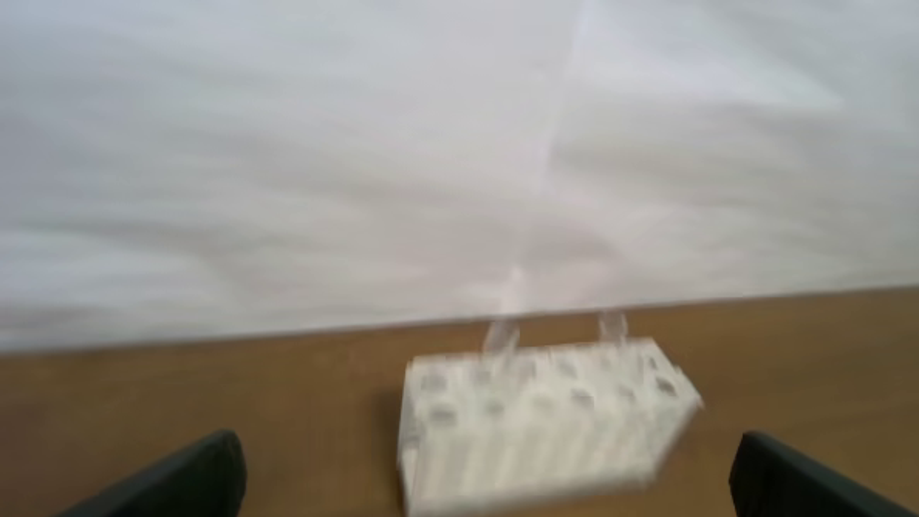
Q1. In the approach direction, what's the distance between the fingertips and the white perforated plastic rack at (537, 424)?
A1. 6.5 in.

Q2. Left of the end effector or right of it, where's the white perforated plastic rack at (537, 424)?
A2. Right.

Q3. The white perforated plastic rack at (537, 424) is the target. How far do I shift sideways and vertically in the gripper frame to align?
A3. 0.9 in to the right / 5.5 in down.

